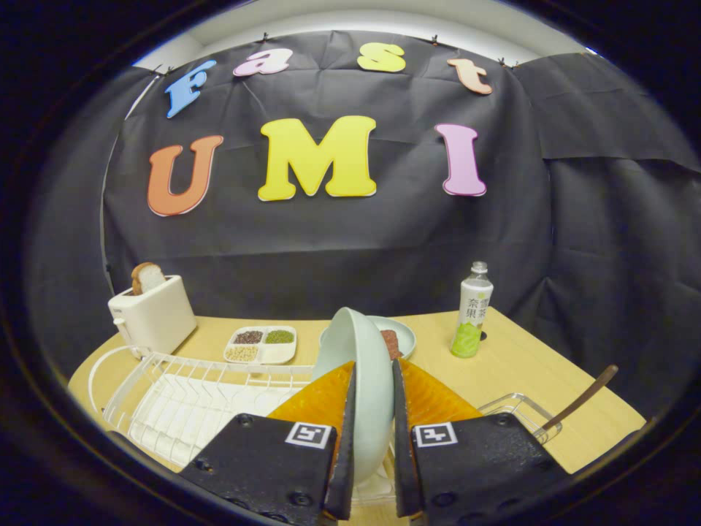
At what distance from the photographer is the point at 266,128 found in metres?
0.56

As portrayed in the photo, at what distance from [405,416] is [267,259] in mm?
623

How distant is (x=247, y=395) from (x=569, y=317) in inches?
40.31

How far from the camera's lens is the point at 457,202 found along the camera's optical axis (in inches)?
25.23

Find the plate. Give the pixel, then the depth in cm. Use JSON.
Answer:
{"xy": [362, 380], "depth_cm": 10.4}

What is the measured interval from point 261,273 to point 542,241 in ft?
3.24

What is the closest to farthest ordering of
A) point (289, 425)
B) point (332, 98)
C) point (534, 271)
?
point (289, 425)
point (332, 98)
point (534, 271)

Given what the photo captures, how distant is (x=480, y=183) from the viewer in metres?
0.63

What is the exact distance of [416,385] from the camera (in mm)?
101

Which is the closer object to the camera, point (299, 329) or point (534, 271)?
point (299, 329)

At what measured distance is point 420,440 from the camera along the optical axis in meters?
0.05

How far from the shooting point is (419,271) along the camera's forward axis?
67.2cm

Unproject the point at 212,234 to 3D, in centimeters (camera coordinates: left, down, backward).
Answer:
(41.3, -9.9, -60.5)

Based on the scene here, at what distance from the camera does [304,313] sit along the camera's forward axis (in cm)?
67.2

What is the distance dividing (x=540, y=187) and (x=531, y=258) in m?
0.32

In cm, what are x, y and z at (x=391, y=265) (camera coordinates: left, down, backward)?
(-11.7, 0.8, -66.3)

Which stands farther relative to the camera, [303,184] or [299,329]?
[303,184]

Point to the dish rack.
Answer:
[188, 398]

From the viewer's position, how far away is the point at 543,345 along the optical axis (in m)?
0.36
